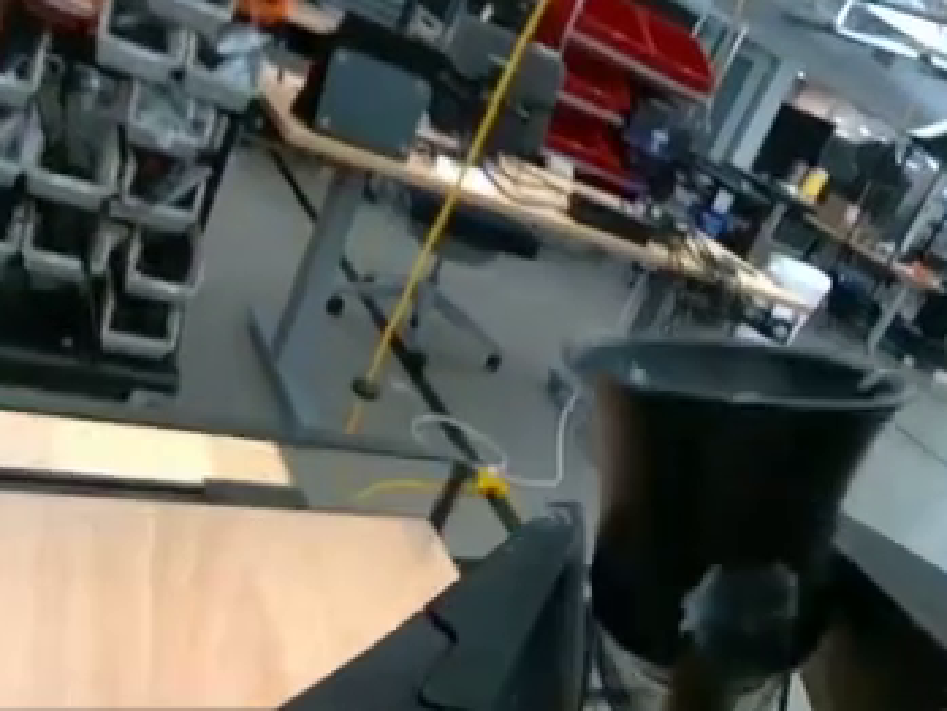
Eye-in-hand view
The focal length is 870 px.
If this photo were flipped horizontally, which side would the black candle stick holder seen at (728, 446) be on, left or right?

left

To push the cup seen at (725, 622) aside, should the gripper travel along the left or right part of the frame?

right

